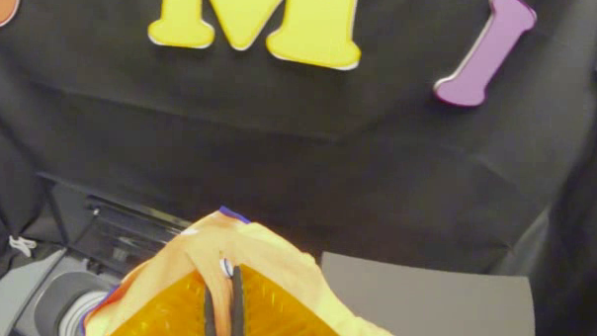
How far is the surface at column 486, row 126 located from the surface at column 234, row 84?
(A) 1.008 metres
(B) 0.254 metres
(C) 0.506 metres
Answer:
C
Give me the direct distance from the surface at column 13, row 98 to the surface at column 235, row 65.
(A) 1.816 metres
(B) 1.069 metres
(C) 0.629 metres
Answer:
C
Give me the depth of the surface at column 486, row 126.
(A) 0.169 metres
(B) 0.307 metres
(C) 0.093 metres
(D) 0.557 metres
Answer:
D
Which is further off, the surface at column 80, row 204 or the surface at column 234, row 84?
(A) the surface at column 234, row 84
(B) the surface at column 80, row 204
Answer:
A
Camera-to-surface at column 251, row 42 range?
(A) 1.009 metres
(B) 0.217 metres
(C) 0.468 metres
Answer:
C
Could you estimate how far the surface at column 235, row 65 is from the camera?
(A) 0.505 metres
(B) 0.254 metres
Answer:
A
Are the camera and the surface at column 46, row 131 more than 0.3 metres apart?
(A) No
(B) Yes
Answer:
B
